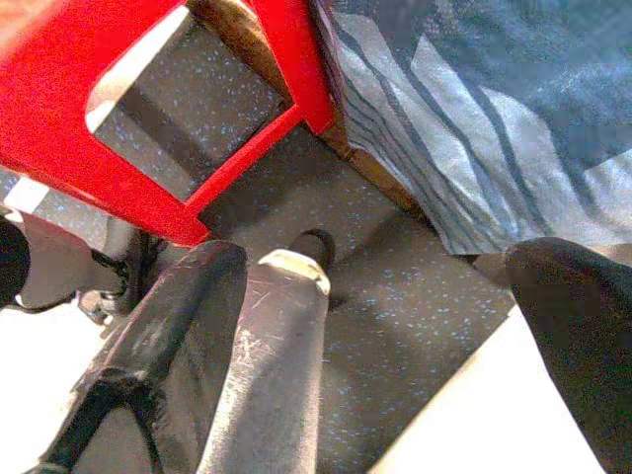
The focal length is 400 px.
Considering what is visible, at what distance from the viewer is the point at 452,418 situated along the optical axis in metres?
0.61

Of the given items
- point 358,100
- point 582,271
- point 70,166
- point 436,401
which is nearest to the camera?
point 582,271

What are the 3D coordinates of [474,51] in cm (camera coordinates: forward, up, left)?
(22.5, 10.2, -8.9)

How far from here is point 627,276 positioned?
69 mm

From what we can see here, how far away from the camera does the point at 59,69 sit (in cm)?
25.2

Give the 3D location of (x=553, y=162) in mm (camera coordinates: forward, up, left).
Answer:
(244, 43, -146)

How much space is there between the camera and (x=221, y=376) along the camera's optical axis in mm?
82

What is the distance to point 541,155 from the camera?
0.25m

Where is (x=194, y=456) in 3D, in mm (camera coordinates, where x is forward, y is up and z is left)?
(68, -38, 21)

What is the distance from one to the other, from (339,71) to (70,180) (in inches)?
10.08

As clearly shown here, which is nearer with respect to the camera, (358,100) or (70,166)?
(70,166)

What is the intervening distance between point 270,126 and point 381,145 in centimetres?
14.4

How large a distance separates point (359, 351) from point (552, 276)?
56.3 cm

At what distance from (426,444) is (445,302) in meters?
0.23

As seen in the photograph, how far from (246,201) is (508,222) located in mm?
386

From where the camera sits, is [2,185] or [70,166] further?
[2,185]

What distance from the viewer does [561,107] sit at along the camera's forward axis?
21.0cm

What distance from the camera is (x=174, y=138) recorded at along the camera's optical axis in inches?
24.83

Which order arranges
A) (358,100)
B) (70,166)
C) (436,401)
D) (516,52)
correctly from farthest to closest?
(436,401) → (358,100) → (70,166) → (516,52)

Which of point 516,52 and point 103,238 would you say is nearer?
point 516,52

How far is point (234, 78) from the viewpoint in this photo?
62.3 centimetres

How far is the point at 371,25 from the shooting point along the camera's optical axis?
279 millimetres

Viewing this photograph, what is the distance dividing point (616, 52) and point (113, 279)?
22.74 inches
